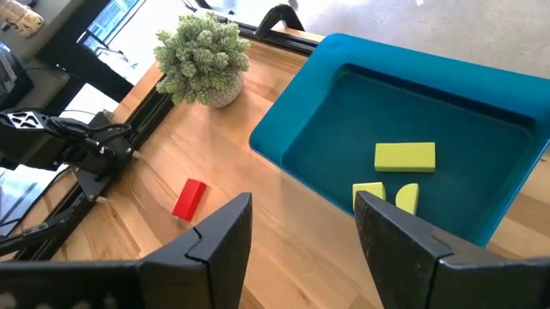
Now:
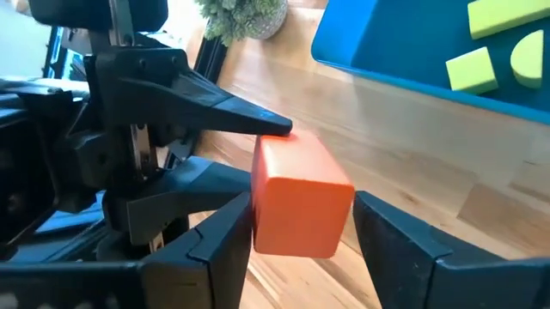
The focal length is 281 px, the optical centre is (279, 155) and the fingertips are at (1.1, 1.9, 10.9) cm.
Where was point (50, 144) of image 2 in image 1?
out of view
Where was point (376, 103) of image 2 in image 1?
[295, 199]
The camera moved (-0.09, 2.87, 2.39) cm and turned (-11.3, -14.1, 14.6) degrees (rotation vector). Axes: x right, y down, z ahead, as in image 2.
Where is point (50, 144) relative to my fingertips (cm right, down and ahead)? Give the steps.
Same point in image 1: out of view, so can't triangulate
Depth ≈ 13.4 cm
Right of the camera ≈ -11.1 cm
Down from the camera ≈ -0.5 cm
Offset = (right, down, depth) - fingertips = (-11.1, -0.5, 13.4) - (1.1, 1.9, 10.9) = (-12.2, -2.4, 2.5) cm
Is that point where the fingertips would close? no
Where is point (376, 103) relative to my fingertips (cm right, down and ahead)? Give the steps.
Same point in image 1: (295, 199)
Lens distortion: small
With the camera's turn undone = (295, 199) rotated by (11.3, 14.1, -14.6) degrees = (370, 130)
Parallax in y = 130 - 103 = 27 px
Pixels from centre = 130 - 155 = -25 px
Depth = (focal length * move down - pixels from centre * move ahead) / parallax = (281 * 2.87 - (-25) * 2.39) / 27 = (806.47 - (-59.75)) / 27 = 866.22 / 27 = 32.1 cm
Right of the camera = (x - centre x) * depth / focal length = (376 - 279) * 32.1 / 281 = 11.1 cm
Down from the camera = (y - centre y) * depth / focal length = (103 - 155) * 32.1 / 281 = -5.9 cm
Offset = (right, down, depth) - fingertips = (11.1, -5.9, 32.1) - (1.1, 1.9, 10.9) = (10.0, -7.8, 21.2) cm
Is that point where the fingertips would close? no
